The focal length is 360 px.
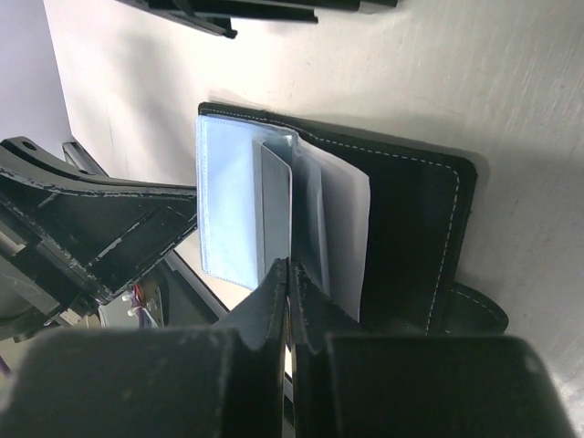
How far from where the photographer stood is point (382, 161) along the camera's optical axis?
0.127 m

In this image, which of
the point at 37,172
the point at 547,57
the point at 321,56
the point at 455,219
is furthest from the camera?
the point at 37,172

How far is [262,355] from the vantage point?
41 mm

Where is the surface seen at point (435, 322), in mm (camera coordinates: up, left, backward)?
(-36, -56, -129)

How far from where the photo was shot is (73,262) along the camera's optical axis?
182 millimetres

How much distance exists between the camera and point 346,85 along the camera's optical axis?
0.140 meters

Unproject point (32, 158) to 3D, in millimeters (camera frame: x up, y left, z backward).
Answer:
(35, 135, -189)

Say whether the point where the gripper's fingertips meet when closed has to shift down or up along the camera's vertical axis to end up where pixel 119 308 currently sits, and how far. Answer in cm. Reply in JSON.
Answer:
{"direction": "down", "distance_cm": 8.5}

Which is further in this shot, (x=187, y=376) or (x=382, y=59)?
(x=382, y=59)

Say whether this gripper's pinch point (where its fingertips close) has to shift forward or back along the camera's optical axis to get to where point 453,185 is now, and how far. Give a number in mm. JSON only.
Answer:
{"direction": "back", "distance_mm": 38}

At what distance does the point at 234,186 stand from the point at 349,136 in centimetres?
7.0

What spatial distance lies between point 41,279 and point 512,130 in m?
0.210

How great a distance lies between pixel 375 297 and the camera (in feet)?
0.479

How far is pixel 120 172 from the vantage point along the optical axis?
370 mm

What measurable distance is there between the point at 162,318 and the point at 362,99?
0.308 m

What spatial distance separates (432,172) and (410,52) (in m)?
0.042

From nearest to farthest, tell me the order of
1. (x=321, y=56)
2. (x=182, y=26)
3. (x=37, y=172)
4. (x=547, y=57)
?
(x=547, y=57), (x=321, y=56), (x=37, y=172), (x=182, y=26)

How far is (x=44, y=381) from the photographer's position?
0.098 feet

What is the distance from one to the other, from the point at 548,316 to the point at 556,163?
0.047 metres

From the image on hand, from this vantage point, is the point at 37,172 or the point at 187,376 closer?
the point at 187,376

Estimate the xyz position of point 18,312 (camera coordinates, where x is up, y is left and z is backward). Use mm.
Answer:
(-49, 147, -195)

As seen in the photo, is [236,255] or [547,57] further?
[236,255]

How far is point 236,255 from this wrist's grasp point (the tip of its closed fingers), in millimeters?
55

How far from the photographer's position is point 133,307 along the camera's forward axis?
41.2 centimetres

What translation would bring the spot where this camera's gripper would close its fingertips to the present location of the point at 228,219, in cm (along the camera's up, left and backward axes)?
(2.0, 3.0, -4.4)

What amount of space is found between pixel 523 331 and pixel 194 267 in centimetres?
23.9

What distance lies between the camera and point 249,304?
0.306ft
